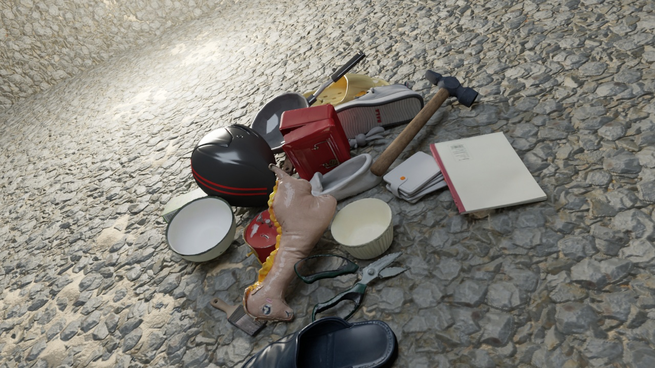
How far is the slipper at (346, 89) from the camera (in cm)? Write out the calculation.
Opposite edges: (312, 105), (378, 78)
Physical size parallel to the image plane ~ 18.7 cm
Size in the image = sqrt((378 - 312)**2 + (105 - 78)**2) = 71 px
Focal length ~ 470 px
Depth = focal length * physical size / size in the image = 470 * 18.7 / 71 = 123.8 cm
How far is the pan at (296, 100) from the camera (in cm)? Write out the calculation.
Opposite edges: (362, 51), (273, 151)
Physical size parallel to the image plane ~ 33.7 cm
Size in the image = sqrt((362 - 273)**2 + (151 - 51)**2) = 134 px
Depth = focal length * physical size / size in the image = 470 * 33.7 / 134 = 118.2 cm
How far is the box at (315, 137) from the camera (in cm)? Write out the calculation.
Opposite edges: (297, 109), (325, 174)
Physical size parallel to the image plane ~ 15.8 cm
Size in the image = sqrt((325 - 297)**2 + (174 - 109)**2) = 71 px
Depth = focal length * physical size / size in the image = 470 * 15.8 / 71 = 104.6 cm
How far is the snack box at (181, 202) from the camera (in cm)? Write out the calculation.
Opposite edges: (162, 215), (201, 189)
Physical size parallel to the image plane ~ 11.9 cm
Size in the image = sqrt((201 - 162)**2 + (215 - 189)**2) = 47 px
Depth = focal length * physical size / size in the image = 470 * 11.9 / 47 = 119.0 cm
